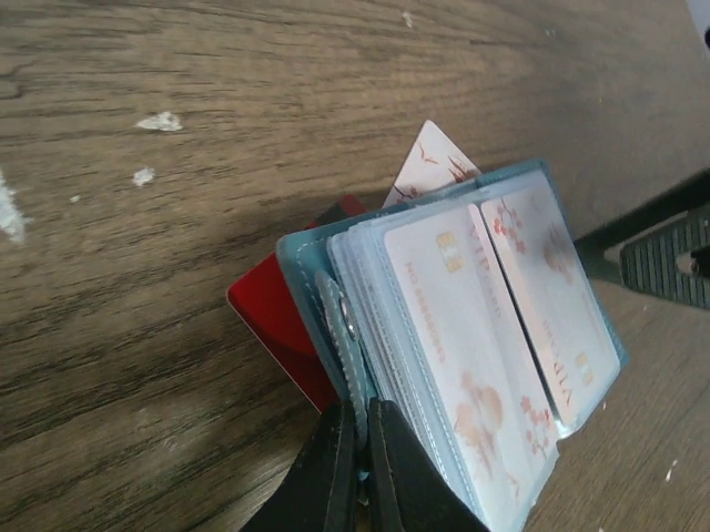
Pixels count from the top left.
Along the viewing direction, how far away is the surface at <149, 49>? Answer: 11.2 cm
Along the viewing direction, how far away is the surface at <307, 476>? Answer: 6.2 cm
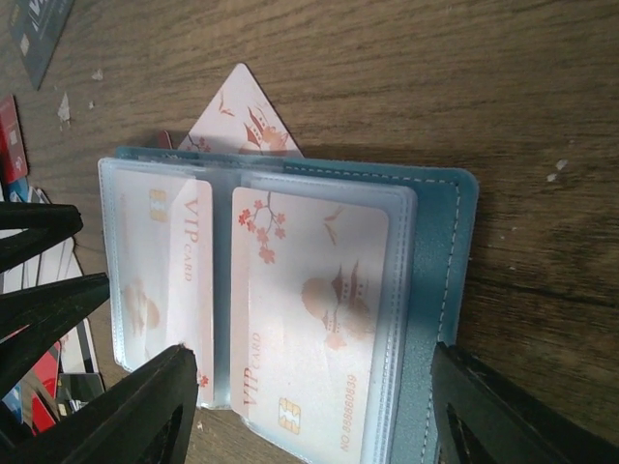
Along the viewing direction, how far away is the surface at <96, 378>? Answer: 23.5 cm
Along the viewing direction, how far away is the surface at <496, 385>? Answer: 7.1 cm
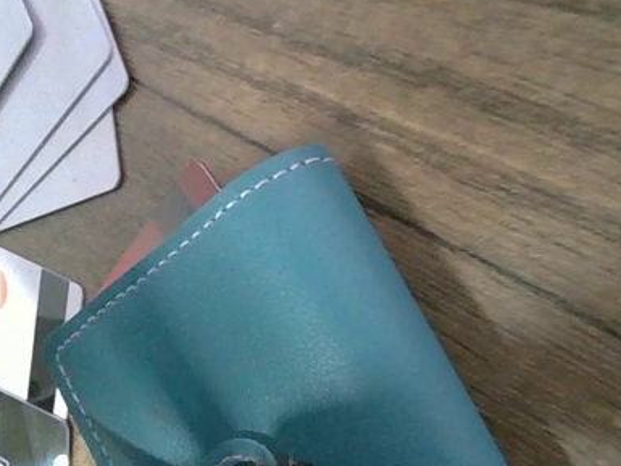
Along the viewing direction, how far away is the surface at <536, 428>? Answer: 9.1 cm
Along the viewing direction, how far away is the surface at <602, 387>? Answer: 8.6 cm
